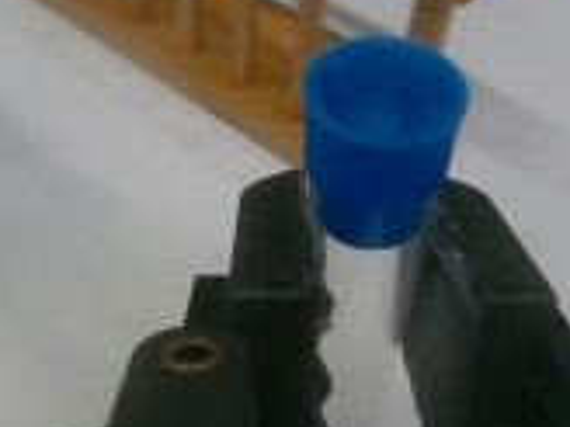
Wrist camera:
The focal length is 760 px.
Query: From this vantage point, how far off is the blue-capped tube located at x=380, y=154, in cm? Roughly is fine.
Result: 6
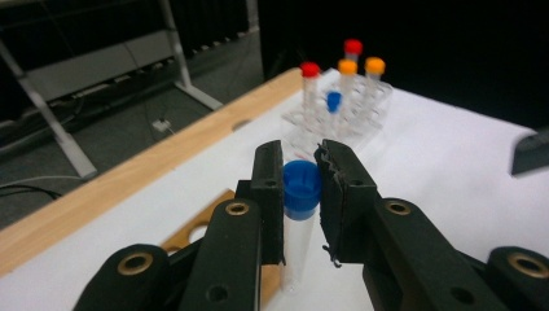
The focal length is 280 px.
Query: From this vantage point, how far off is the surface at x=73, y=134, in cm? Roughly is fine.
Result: 157
